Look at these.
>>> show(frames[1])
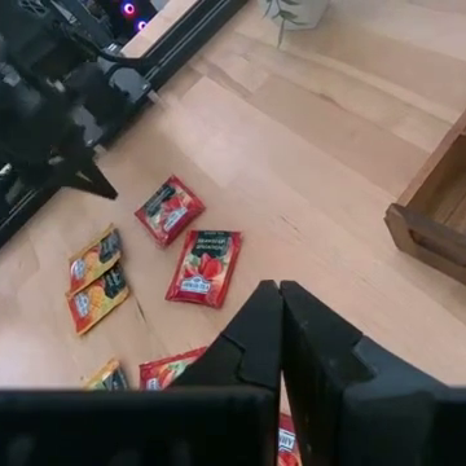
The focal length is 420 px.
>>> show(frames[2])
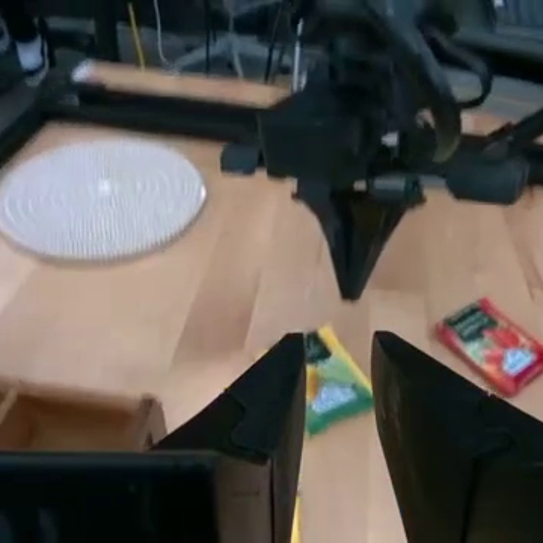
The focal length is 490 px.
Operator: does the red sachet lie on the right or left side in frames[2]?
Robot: Right.
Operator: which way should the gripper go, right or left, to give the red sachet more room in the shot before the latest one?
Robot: Right.
